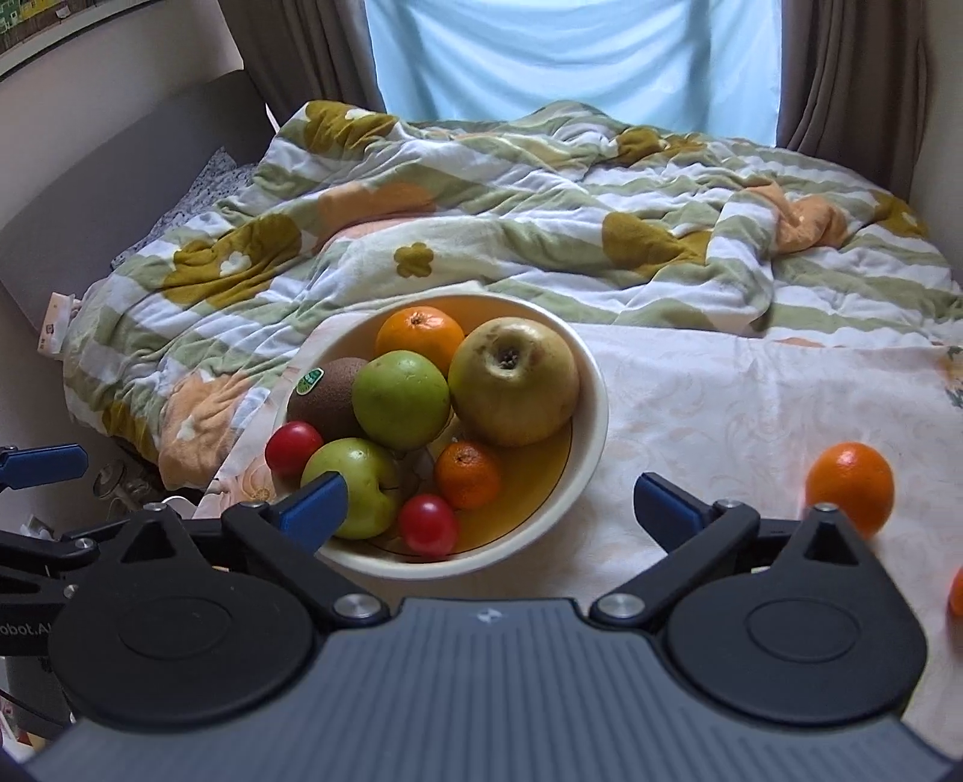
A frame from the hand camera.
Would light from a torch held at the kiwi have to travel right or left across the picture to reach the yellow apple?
right

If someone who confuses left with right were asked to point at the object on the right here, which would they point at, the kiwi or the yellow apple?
the kiwi

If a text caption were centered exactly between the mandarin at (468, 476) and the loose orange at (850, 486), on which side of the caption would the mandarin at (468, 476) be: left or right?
left

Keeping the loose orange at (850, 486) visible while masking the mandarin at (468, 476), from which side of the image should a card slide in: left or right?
left

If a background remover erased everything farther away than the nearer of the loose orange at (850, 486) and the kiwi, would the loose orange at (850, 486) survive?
yes

